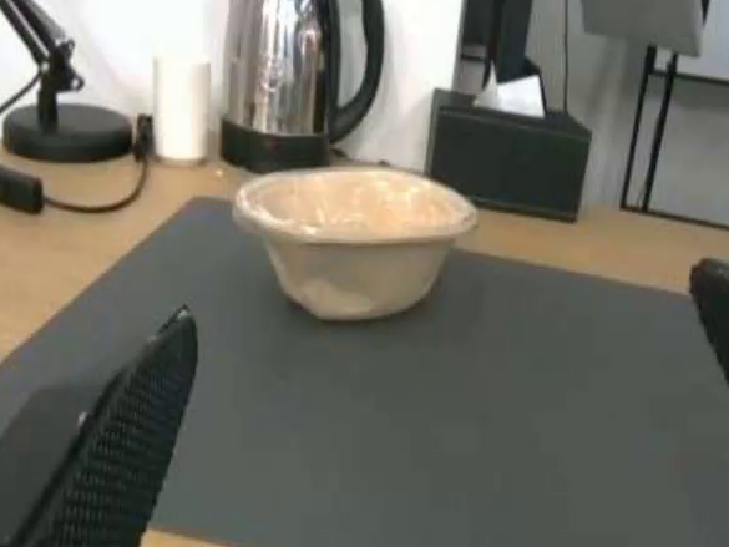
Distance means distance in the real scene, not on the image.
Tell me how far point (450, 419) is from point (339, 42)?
0.523 meters

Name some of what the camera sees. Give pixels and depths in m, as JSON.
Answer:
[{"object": "shallow beige bowl", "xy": [355, 241], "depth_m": 0.412}]

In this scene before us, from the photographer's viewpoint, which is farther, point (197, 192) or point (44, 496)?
point (197, 192)

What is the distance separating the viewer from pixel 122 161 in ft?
2.452

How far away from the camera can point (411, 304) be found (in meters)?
0.485

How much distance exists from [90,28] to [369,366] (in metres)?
0.734

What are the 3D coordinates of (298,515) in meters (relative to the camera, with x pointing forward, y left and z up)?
(0.296, 0.031, -0.087)

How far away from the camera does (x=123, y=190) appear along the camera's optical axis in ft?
2.170

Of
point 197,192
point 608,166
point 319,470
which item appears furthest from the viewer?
point 608,166

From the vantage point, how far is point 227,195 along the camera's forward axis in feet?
2.254

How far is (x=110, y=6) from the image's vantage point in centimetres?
91.6

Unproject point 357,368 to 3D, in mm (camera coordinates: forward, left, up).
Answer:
(419, 4, -49)

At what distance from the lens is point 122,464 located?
9.4 cm

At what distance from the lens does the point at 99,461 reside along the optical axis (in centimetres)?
8.8

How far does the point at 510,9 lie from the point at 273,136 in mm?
429

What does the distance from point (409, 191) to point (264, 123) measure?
0.902 ft

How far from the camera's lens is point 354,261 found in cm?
43.1

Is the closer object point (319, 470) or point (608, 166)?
point (319, 470)
